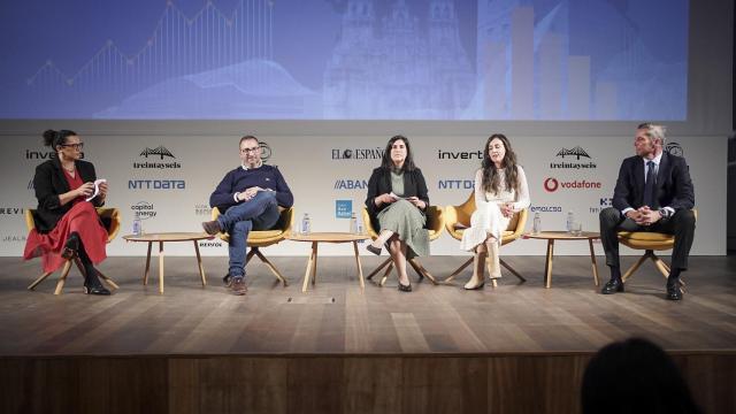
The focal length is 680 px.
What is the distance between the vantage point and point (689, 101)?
22.7ft

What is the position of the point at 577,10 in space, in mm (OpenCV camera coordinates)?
(2117, -1978, 6852)

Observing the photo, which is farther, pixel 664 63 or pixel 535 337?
pixel 664 63

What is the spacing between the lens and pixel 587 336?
3053mm

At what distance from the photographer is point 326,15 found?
681 cm

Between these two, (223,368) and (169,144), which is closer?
(223,368)

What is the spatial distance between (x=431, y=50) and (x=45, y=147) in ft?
13.2

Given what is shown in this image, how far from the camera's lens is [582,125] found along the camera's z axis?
6.91m

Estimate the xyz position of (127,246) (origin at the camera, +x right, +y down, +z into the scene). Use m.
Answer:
(-2.45, 0.40, 6.92)

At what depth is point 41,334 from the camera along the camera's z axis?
3061 mm

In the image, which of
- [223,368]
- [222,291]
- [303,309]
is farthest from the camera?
[222,291]

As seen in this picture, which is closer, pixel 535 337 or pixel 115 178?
pixel 535 337

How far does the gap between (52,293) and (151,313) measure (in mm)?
1112

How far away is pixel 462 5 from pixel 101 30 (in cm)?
361

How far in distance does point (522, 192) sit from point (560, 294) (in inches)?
30.8

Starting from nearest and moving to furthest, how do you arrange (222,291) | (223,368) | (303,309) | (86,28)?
(223,368) < (303,309) < (222,291) < (86,28)

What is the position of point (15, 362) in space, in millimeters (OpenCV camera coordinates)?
(-1330, 588, 2562)

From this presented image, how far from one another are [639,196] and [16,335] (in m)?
3.73

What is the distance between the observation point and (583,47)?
6879mm

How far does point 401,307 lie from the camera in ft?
12.9

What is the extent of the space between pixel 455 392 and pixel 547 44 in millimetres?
5105

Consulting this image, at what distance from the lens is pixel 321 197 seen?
696 centimetres

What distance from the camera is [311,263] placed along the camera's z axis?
15.4 feet
